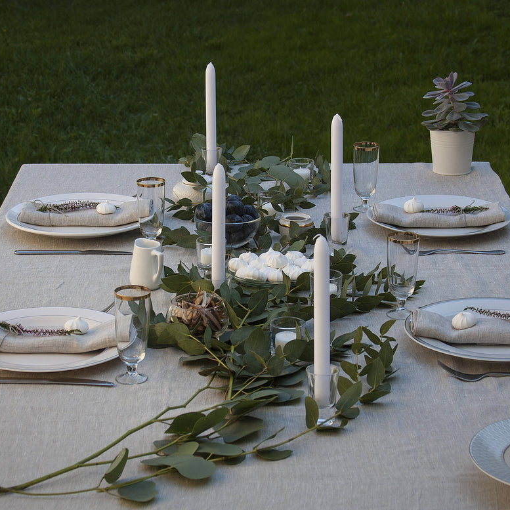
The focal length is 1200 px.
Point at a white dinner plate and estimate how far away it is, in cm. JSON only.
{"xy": [443, 204], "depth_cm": 256.0}
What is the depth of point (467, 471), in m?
1.521
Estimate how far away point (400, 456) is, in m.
1.549
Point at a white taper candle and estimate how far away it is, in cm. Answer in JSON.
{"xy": [218, 227], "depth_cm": 197.2}
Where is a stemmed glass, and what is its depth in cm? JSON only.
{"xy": [131, 329], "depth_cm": 168.3}
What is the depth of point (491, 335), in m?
1.813
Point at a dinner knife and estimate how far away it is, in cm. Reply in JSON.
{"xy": [41, 381], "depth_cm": 172.0}
